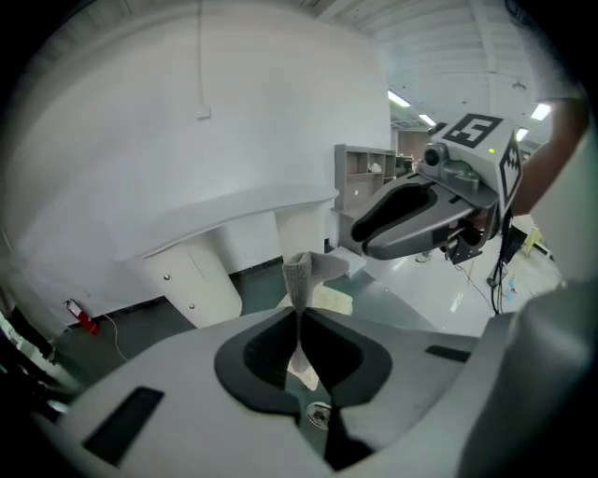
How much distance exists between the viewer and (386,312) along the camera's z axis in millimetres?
820

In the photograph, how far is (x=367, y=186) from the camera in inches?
60.52

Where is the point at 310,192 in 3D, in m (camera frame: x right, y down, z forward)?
(0.066, -0.233, 0.700)

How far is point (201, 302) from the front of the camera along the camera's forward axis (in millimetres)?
643

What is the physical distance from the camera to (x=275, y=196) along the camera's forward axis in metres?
0.703

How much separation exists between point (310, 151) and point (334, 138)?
0.298 m

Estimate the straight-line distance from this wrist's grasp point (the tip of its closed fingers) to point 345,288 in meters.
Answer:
1.080

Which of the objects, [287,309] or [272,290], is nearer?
[287,309]

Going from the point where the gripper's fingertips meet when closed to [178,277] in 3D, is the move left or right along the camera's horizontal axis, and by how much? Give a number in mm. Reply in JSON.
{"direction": "left", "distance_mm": 553}

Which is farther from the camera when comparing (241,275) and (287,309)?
(241,275)

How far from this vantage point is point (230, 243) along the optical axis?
1095mm

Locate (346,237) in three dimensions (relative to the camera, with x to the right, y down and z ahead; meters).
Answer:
(0.517, -0.007, 1.461)

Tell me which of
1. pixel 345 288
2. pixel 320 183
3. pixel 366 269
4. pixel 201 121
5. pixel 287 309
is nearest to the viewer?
pixel 287 309

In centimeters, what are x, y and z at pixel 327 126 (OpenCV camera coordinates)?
(26.0, -97.7, 103.1)

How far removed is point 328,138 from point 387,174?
3.153 feet

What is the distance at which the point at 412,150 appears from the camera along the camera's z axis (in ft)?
12.728

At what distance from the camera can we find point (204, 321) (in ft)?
2.308

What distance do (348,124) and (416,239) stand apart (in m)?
1.549

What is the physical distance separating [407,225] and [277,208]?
512 millimetres

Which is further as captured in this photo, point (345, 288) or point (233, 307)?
point (345, 288)

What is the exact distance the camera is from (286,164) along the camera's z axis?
1.033 m

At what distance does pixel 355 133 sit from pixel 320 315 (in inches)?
65.30

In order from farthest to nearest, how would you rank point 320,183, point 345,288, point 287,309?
point 320,183 → point 345,288 → point 287,309

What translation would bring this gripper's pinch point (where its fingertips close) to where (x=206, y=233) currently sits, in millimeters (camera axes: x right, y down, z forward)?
(-507, -78, 592)

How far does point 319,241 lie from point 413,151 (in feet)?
19.935

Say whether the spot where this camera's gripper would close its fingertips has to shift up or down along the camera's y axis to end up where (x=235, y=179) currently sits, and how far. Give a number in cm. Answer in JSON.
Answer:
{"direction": "up", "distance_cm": 47.2}

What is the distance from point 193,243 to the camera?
567 mm
